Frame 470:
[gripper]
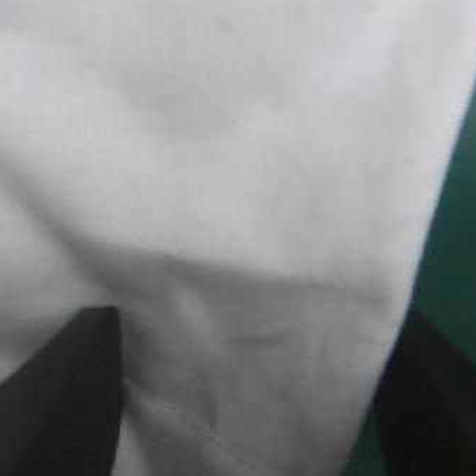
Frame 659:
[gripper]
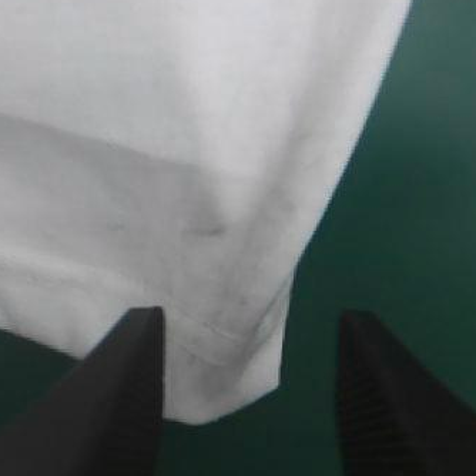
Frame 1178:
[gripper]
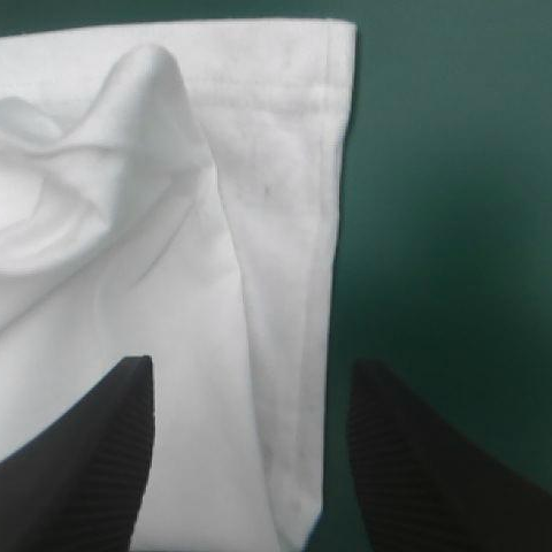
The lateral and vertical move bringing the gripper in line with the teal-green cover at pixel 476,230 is 5.8 cm to the right and 2.6 cm up.
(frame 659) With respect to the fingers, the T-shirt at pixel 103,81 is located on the left.
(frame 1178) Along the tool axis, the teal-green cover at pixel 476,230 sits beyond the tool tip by 3.6 cm.
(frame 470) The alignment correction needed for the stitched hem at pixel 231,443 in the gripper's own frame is 0.3 cm to the left and 1.4 cm down.
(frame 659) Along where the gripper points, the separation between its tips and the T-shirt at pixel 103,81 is 4.1 cm.
